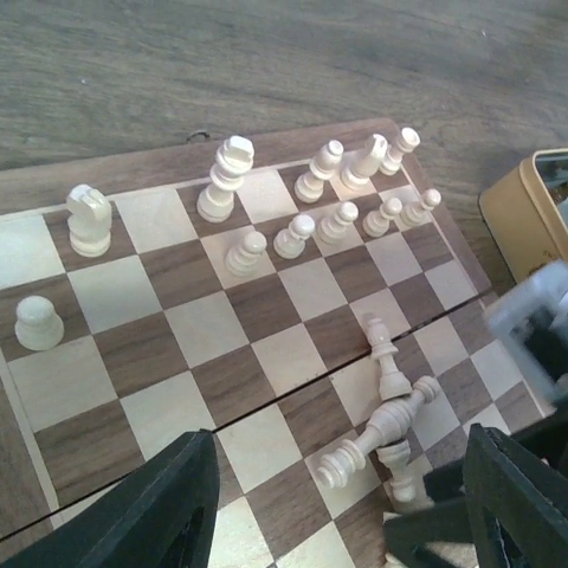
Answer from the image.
width of the knight: 17 millimeters
the knight camera range: 181 millimeters
the pawn camera depth: 165 millimeters
